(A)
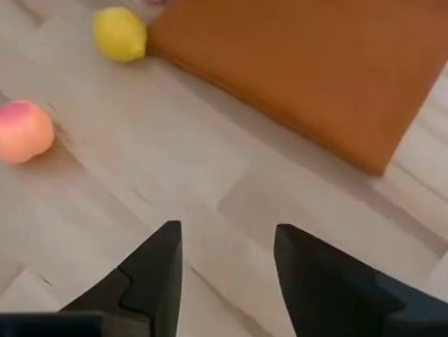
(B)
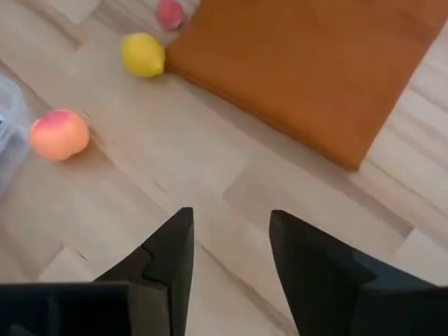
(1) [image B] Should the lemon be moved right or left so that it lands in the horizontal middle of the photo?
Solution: right
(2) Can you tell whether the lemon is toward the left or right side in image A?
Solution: left
